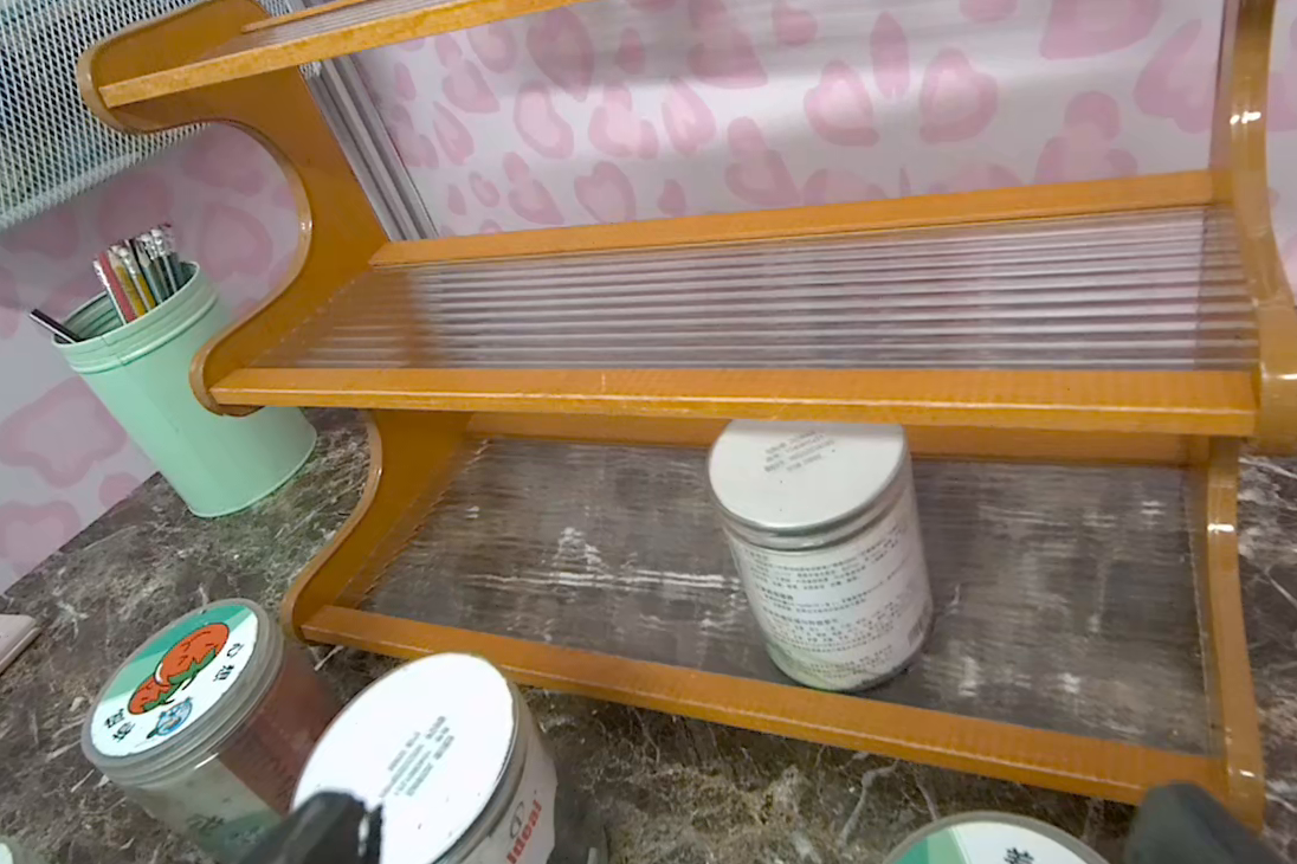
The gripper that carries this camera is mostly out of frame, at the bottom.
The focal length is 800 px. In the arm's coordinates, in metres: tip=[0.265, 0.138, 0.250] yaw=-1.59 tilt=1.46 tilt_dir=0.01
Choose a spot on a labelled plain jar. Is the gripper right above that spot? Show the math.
Labelled plain jar: at (808, 487)
Spot straight below the gripper: below the picture
Gap right in the picture ≈ -0.003 m
Gap up in the picture ≈ 0.196 m
Picture right, in the arm's axes = (cos(yaw), sin(yaw)) = (cos(-1.59), sin(-1.59)) = (-0.019, -1.000)
Picture up, in the arm's axes = (-sin(yaw), cos(yaw)) = (1.000, -0.019)
Move = gap right * picture right + gap up * picture up = -0.003 * (-0.019, -1.000) + 0.196 * (1.000, -0.019) = (0.196, -0.001) m
New position = tip + move = (0.265, 0.138) + (0.196, -0.001) = (0.461, 0.137) m
Length of the move = sqrt(0.196^2 + (-0.001)^2) = 0.196 m
Lined up (within 0.02 m)? 0.196 >= 0.02, so no
